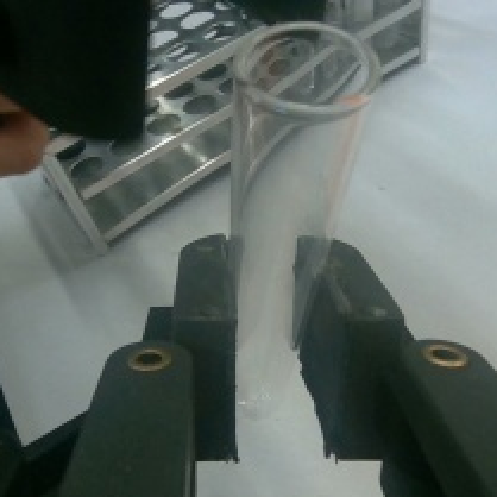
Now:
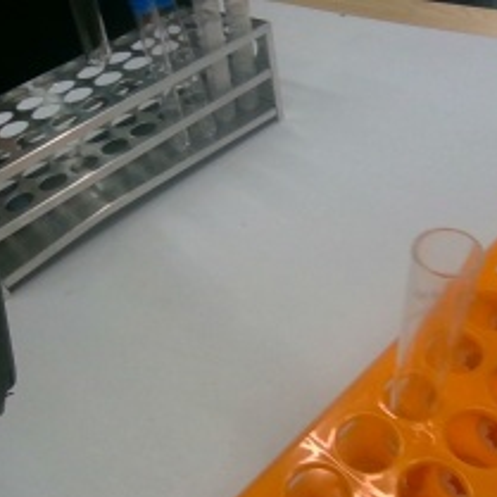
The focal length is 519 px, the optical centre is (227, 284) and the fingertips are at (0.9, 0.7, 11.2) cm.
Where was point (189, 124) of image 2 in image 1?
[317, 63]
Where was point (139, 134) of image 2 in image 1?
[274, 72]
